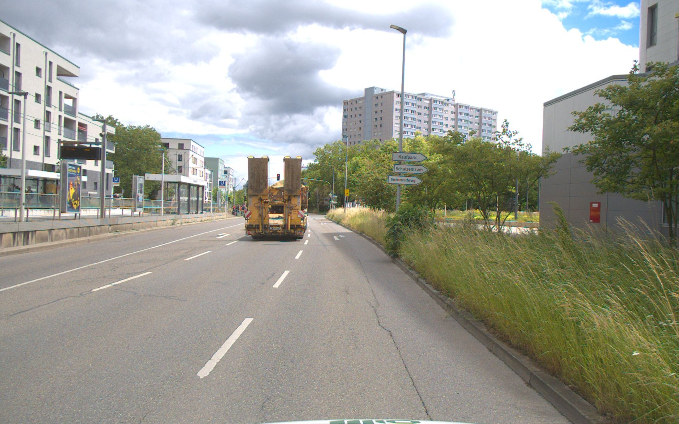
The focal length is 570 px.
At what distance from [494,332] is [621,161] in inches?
188

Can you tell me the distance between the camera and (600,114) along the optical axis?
9.60 metres

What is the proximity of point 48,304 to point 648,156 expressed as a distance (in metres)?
10.1

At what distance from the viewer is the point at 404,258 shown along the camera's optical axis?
13.8m

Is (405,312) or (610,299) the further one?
(405,312)

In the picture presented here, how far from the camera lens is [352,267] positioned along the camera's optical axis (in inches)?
587

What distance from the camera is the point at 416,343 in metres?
6.70

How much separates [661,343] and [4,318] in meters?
7.81

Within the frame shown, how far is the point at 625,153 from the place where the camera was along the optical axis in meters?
10.6

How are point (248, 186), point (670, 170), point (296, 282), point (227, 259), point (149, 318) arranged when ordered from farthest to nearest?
point (248, 186) > point (227, 259) > point (296, 282) > point (670, 170) > point (149, 318)

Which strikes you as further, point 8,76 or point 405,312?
point 8,76

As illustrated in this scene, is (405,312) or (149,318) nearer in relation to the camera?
(149,318)

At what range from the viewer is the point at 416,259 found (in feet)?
39.8

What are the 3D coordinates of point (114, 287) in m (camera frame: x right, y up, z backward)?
(-4.32, -1.41, -10.68)

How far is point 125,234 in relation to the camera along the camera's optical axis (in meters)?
26.8

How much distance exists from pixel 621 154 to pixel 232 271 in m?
8.79

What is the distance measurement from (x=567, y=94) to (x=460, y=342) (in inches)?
776

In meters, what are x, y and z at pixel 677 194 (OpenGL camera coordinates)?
(5.42, 0.21, -9.31)

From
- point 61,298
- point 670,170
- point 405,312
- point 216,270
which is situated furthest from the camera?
point 216,270

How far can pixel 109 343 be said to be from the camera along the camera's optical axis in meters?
6.47

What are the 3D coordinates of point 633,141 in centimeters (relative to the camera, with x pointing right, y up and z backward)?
(446, 99, -883)

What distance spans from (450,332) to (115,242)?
64.4 ft

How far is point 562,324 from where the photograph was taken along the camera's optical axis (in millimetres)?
4917
